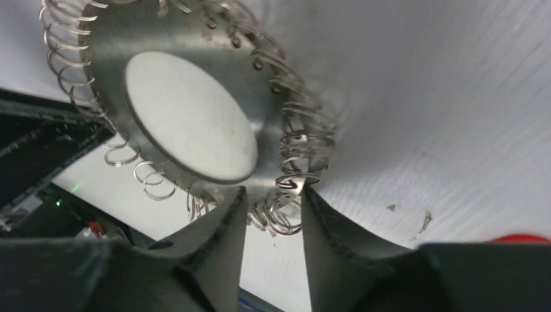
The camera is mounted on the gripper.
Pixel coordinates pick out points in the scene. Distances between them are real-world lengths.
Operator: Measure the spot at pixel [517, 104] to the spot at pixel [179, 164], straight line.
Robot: 183 mm.
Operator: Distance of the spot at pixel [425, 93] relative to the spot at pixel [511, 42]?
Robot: 25 mm.
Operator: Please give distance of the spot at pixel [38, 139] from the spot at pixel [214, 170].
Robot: 94 mm.
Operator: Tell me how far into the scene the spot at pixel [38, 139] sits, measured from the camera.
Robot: 143 mm.
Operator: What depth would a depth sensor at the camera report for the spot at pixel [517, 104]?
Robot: 84 mm.
